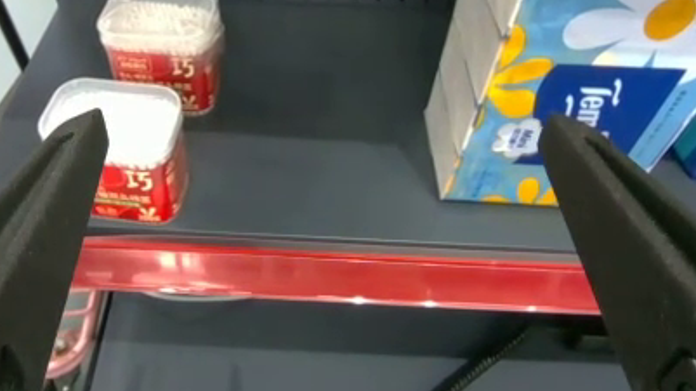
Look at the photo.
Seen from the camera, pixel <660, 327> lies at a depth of 0.093m.
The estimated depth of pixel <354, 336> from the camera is 0.787m.
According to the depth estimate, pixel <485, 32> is 0.345m from the camera.
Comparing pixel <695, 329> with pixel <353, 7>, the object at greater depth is pixel <353, 7>.
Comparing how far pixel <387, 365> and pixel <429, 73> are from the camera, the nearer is pixel <429, 73>.
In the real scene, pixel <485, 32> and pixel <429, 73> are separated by 0.182m, point to point.
